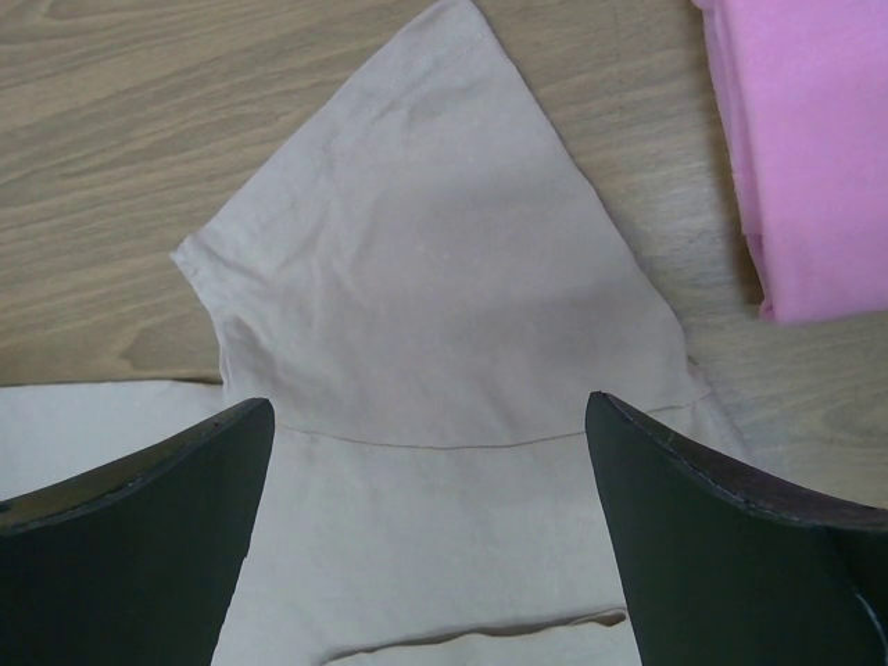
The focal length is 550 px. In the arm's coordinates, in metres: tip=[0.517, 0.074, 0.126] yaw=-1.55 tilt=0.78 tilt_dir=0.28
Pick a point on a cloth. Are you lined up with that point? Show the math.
Cloth: pixel (421, 280)
Spot straight below the gripper: (489, 355)
Offset right in the picture ≈ -0.029 m
Offset up in the picture ≈ 0.032 m
Picture right, in the arm's axes = (cos(yaw), sin(yaw)) = (cos(-1.55), sin(-1.55)) = (0.021, -1.000)
Picture up, in the arm's axes = (-sin(yaw), cos(yaw)) = (1.000, 0.021)
Move = offset right · picture right + offset up · picture up = -0.029 · (0.021, -1.000) + 0.032 · (1.000, 0.021) = (0.031, 0.030) m
Goal = tip + move = (0.517, 0.074) + (0.031, 0.030) = (0.548, 0.104) m
Distance to move = √(0.031² + 0.030²) = 0.043 m
Lined up (within 0.02 m)? 0.043 ≥ 0.02, so no
